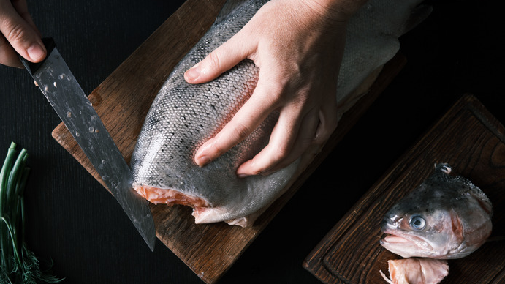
Tell me: the spot at (58, 233) or the kitchen knife at (90, 135), which is nearer the camera?
kitchen knife at (90, 135)
So how far is the kitchen knife at (90, 135) from the spot at (404, 229) (m)? Digits only.
0.344
Checking: how far is the spot at (380, 151) from the spot at (490, 128) (m)? Digits only.
0.127
Would the spot at (490, 128) be more than 0.3 m from the camera in this shot? Yes or no?
Yes
What's the camera depth reading for the spot at (404, 229) (m)? Digits only.
0.740
Checking: how far is the spot at (380, 151) from my camera right now (m)? Digits only.
0.839
